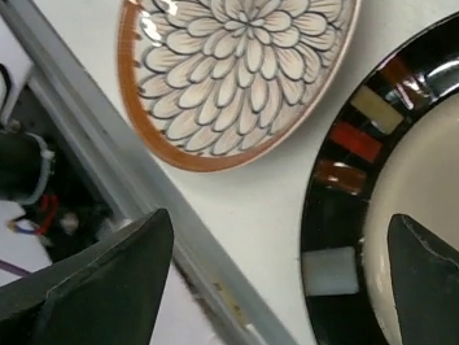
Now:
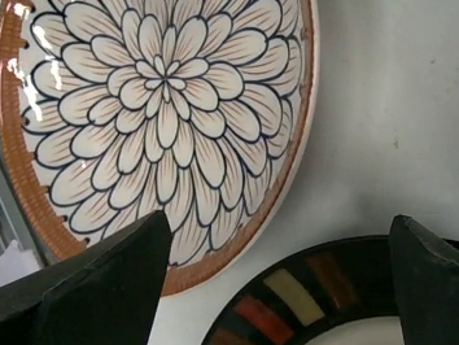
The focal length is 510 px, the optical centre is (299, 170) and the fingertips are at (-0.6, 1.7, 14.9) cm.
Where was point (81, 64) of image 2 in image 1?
[180, 44]
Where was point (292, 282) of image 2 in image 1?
[373, 96]
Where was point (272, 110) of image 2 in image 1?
[334, 3]
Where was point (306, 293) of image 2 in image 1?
[385, 103]
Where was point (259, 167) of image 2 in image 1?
[330, 44]
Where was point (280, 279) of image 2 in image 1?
[363, 97]
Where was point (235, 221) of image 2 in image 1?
[318, 84]
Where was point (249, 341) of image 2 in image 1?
[347, 165]
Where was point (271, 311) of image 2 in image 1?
[360, 131]
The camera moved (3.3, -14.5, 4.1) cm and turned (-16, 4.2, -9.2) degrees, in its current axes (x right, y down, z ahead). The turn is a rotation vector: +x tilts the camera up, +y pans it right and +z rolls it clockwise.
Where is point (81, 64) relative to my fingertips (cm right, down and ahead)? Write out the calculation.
Match in image 1: (180, 44)
Lens distortion: small
With the camera's turn undone = (180, 44) rotated by (16, -4.2, 9.2) degrees = (160, -152)
Disparity in y = -152 - 64 = -216 px
Pixels from centre = -152 - 170 = -322 px
Depth = (focal length * move down - pixels from centre * move ahead) / disparity = (510 * (-14.5) - (-322) * 4.1) / (-216) = (-7395 - (-1320.2)) / (-216) = -6074.8 / (-216) = 28.1 cm
Right of the camera ≈ -12.2 cm
Down from the camera ≈ -5.9 cm
Offset = (right, down, depth) - fingertips = (-12.2, -5.9, 28.1) - (-0.6, 1.7, 14.9) = (-11.6, -7.6, 13.2) cm
Would closing now pinch that exact spot? no
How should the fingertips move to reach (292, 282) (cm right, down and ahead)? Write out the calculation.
Match in image 1: (373, 96)
Lens distortion: small
With the camera's turn undone = (373, 96) rotated by (16, -4.2, 9.2) degrees = (363, -47)
Disparity in y = -47 - 282 = -329 px
Pixels from centre = -47 - 170 = -217 px
Depth = (focal length * move down - pixels from centre * move ahead) / disparity = (510 * (-14.5) - (-217) * 4.1) / (-329) = (-7395 - (-889.7)) / (-329) = -6505.3 / (-329) = 19.8 cm
Right of the camera = (x - centre x) * depth / focal length = (292 - 299) * 19.8 / 510 = -0.3 cm
Down from the camera = (y - centre y) * depth / focal length = (282 - 170) * 19.8 / 510 = 4.3 cm
Offset = (right, down, depth) - fingertips = (-0.3, 4.3, 19.8) - (-0.6, 1.7, 14.9) = (0.3, 2.6, 4.9) cm
Would closing now pinch that exact spot? no
